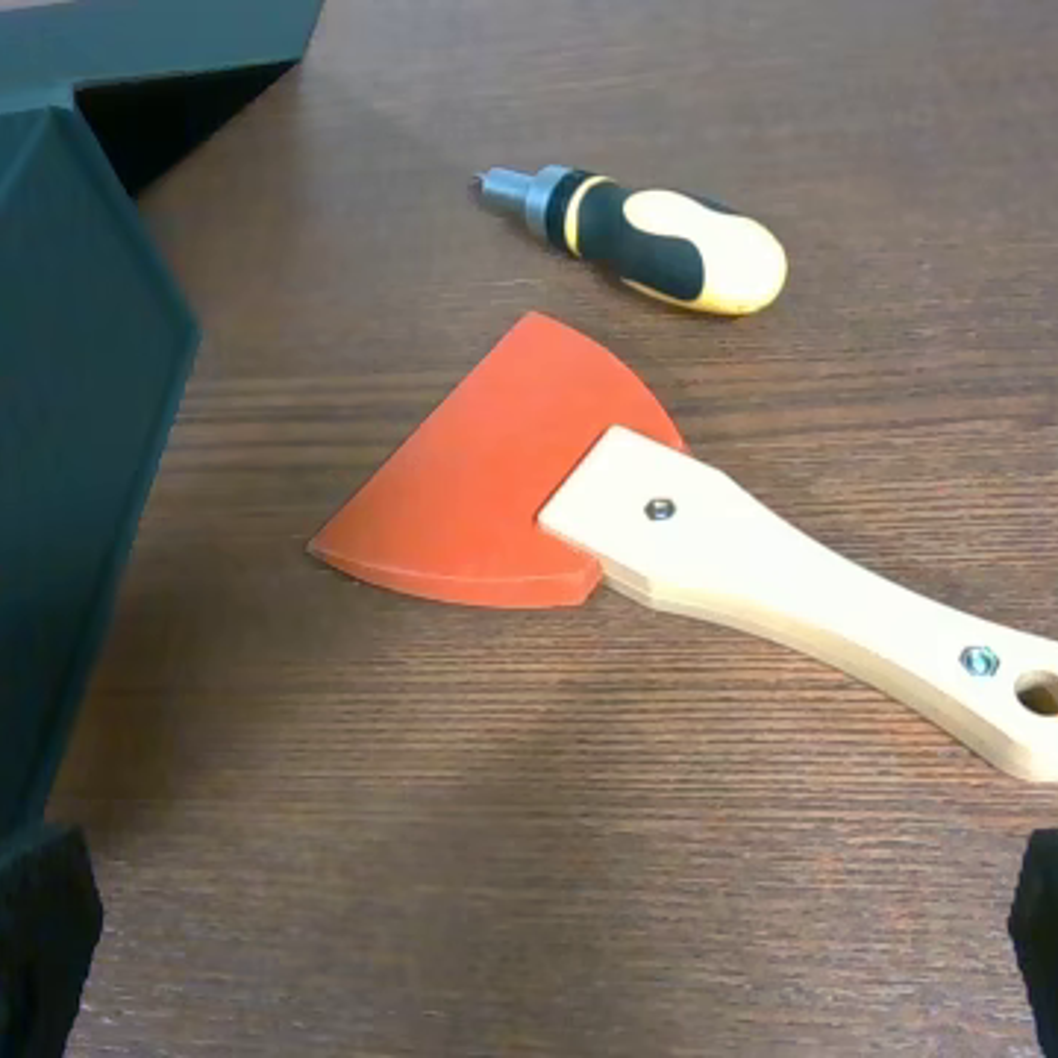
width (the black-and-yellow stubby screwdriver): 2.4 centimeters
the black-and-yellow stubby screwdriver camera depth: 26.0 centimeters
